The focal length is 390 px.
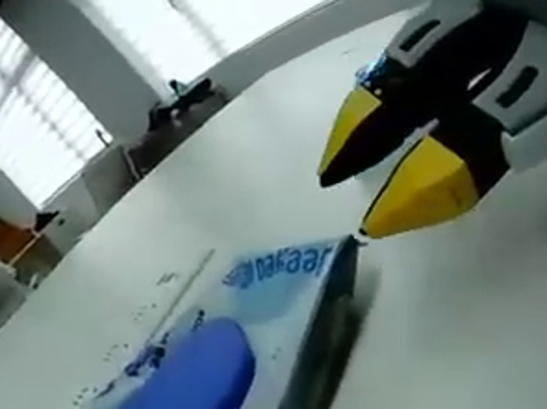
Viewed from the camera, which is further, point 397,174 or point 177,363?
point 177,363

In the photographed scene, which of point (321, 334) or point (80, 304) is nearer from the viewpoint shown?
point (321, 334)

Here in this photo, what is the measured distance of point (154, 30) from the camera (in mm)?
2399

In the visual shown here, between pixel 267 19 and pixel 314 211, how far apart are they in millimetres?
2189

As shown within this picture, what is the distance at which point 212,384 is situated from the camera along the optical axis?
0.154 m

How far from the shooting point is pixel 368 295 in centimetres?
19.0

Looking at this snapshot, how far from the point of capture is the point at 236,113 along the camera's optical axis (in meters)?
1.103

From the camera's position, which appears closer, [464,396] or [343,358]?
[464,396]

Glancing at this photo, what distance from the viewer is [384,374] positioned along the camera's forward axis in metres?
0.143

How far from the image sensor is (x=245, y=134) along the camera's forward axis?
0.746 meters

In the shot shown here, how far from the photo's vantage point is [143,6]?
2.311m

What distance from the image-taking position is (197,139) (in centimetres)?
111.5

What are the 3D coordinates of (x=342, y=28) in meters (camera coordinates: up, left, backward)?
(1.004, -0.431, -2.038)

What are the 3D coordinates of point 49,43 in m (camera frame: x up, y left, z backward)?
(1.408, 1.593, -2.573)

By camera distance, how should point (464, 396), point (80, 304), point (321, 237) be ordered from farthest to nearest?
point (80, 304) > point (321, 237) > point (464, 396)

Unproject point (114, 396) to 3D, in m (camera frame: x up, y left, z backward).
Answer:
(-0.108, 0.089, -0.189)

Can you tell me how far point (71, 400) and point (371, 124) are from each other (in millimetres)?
288

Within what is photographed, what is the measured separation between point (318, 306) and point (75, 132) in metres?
3.450

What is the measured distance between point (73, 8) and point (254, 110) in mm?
2276

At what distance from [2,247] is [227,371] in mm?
3137

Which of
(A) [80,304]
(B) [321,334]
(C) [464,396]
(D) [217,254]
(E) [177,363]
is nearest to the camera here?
(C) [464,396]

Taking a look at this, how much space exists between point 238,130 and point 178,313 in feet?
1.982

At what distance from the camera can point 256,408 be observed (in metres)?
0.133
